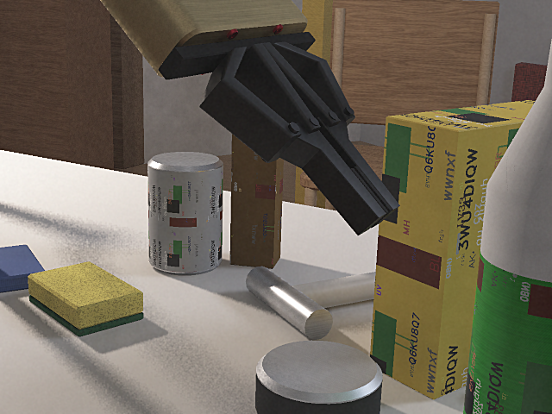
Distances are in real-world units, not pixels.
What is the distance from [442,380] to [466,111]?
0.196 metres

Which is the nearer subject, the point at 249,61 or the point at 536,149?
the point at 249,61

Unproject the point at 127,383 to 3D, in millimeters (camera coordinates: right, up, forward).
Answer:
(-107, -127, 585)

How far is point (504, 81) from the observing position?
374.1cm

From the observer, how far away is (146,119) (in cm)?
389.1

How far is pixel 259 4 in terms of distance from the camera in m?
0.347

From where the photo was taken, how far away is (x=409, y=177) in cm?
56.0

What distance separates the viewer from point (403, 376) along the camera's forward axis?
594 mm

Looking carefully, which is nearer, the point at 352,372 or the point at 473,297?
the point at 352,372

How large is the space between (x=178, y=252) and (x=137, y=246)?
0.108 metres

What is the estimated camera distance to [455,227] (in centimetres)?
54.3

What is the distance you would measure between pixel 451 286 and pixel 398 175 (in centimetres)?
8.5

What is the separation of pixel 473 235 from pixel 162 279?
0.339 metres

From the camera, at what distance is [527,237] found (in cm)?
38.5

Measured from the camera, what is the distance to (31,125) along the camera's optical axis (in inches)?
124.92

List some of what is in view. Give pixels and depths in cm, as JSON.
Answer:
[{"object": "sponge", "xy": [85, 297], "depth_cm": 66.9}]

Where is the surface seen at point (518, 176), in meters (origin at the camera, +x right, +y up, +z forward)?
(0.116, 0.015, 0.389)

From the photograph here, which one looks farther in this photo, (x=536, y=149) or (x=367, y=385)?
(x=367, y=385)
